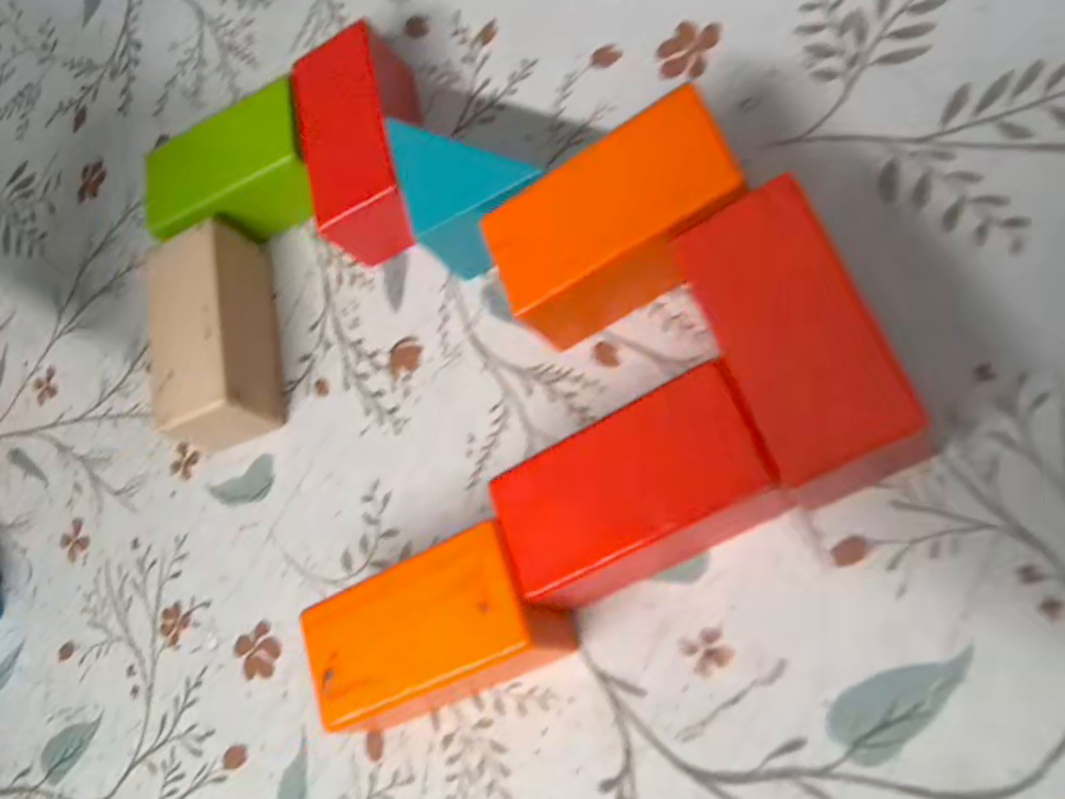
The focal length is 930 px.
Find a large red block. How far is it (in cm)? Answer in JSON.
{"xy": [653, 484], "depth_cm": 20.1}
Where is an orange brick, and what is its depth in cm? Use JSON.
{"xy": [423, 634], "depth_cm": 22.1}
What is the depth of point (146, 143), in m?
0.360
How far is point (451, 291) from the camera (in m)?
0.274
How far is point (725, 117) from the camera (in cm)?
24.2
